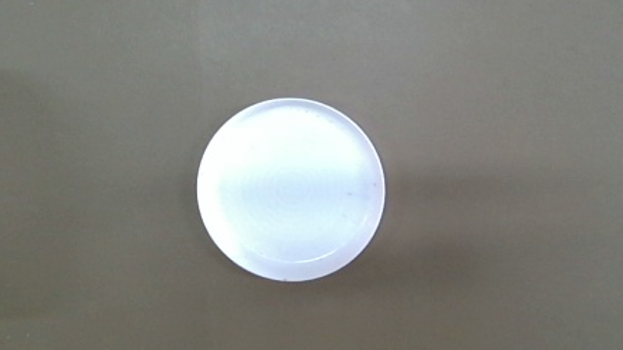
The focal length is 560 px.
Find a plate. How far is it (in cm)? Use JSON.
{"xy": [289, 180], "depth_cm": 56.3}
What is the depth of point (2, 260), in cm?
56.9
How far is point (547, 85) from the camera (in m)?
0.56
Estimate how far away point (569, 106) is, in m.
0.56
